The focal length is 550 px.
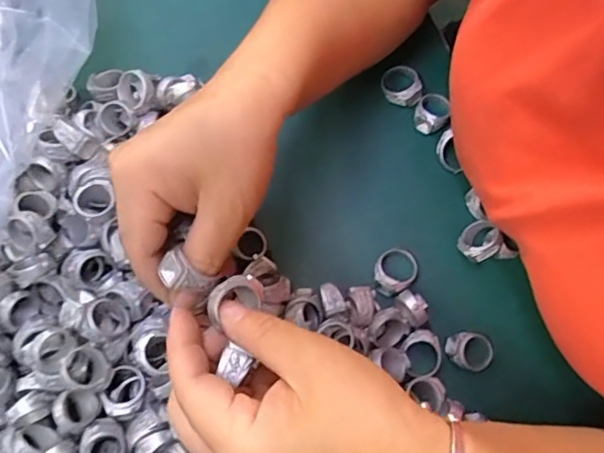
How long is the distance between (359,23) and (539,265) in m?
0.168

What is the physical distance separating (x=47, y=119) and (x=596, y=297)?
0.343 m

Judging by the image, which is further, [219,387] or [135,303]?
[135,303]

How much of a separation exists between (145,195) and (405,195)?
0.648 feet

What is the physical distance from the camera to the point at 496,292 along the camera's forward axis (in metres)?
0.359

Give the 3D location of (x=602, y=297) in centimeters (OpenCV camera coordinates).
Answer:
(13.9, 3.3, 25.3)

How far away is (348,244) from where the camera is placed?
1.217ft

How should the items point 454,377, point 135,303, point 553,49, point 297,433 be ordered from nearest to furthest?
point 297,433, point 553,49, point 135,303, point 454,377

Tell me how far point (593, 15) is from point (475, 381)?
223 mm

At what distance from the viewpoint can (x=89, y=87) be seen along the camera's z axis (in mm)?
391

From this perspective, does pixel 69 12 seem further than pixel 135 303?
Yes

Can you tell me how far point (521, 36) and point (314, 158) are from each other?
0.163 metres

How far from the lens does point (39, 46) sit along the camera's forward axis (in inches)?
14.46

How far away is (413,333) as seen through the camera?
0.343 m

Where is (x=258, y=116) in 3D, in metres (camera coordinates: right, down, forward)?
(-0.020, -0.051, 0.256)

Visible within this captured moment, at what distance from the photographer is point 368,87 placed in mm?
395

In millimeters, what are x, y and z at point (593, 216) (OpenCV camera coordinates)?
(132, -5, 249)

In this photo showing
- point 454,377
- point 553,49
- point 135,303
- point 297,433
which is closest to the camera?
point 297,433

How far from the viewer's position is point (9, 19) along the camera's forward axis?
35.9 cm

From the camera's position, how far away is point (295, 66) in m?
0.270

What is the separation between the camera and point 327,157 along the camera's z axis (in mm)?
385

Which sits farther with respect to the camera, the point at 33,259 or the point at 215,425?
the point at 33,259

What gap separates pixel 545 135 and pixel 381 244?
13.6 centimetres
